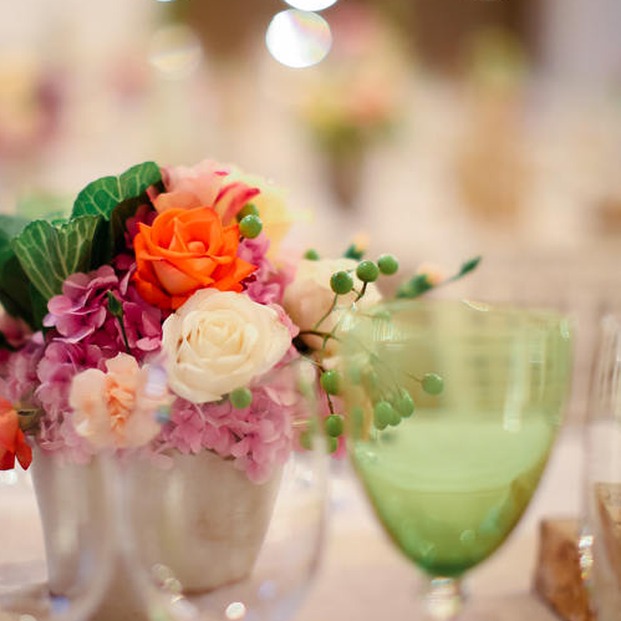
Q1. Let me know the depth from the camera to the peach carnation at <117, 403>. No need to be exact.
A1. 0.60 metres

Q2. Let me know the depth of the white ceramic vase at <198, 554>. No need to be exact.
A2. 0.59 metres

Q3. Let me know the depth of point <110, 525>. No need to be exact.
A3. 0.56 metres

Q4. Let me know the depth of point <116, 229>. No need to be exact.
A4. 0.69 metres

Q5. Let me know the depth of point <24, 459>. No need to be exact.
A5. 0.65 metres

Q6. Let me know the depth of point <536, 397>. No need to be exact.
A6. 0.59 metres

